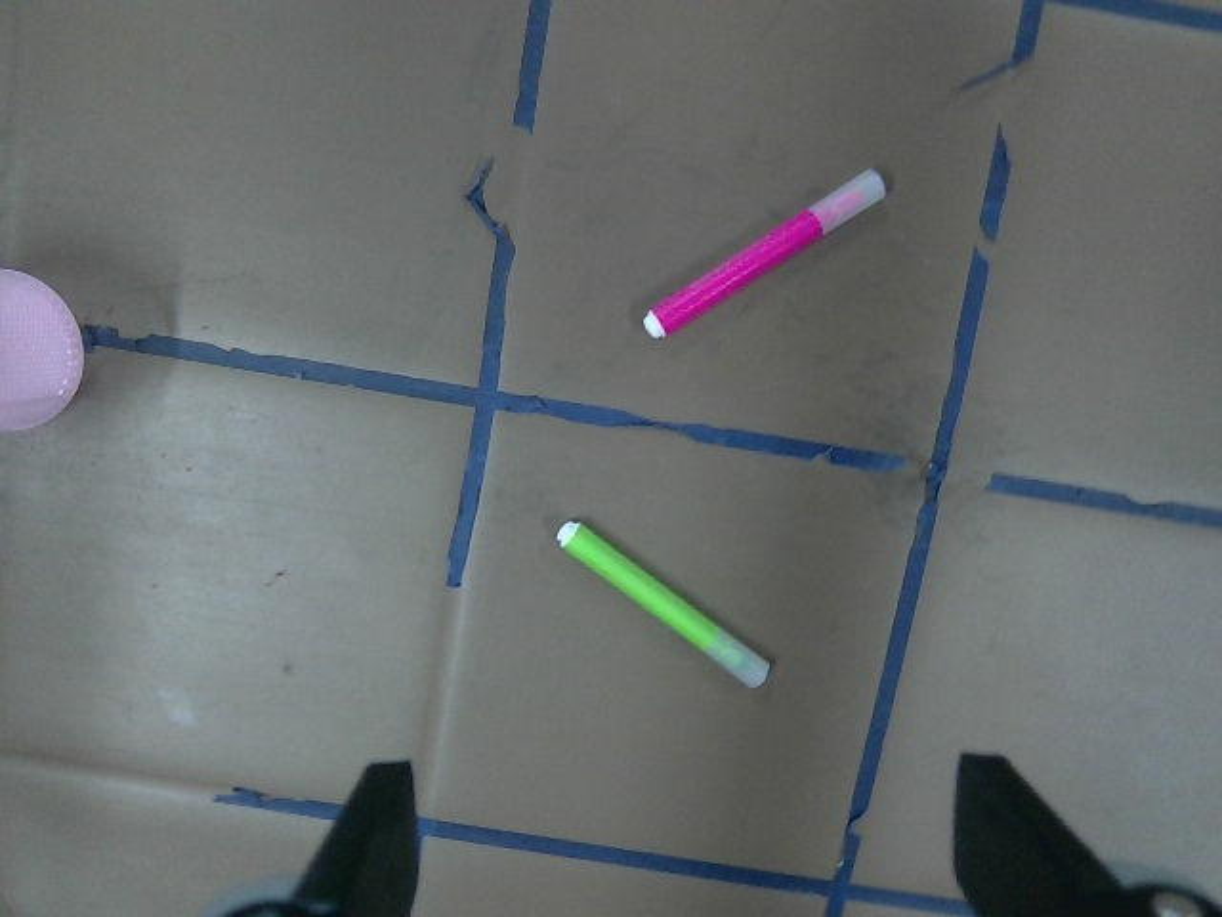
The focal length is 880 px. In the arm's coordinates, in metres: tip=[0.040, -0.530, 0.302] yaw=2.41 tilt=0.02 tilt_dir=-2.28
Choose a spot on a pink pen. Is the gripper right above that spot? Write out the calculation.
Pink pen: pixel (863, 191)
Spot straight below the gripper: (640, 524)
Gap right in the picture: about 0.111 m
Gap up in the picture: about 0.165 m
Picture right, in the arm's axes = (cos(yaw), sin(yaw)) = (cos(2.41), sin(2.41)) = (-0.744, 0.668)
Picture up, in the arm's axes = (-sin(yaw), cos(yaw)) = (-0.668, -0.744)
Move = gap right * picture right + gap up * picture up = 0.111 * (-0.744, 0.668) + 0.165 * (-0.668, -0.744) = (-0.193, -0.049) m
New position = tip + move = (0.040, -0.530) + (-0.193, -0.049) = (-0.153, -0.579) m
Length of the move = sqrt((-0.193)^2 + (-0.049)^2) = 0.199 m
Lined up (within 0.02 m)? 0.199 >= 0.02, so no
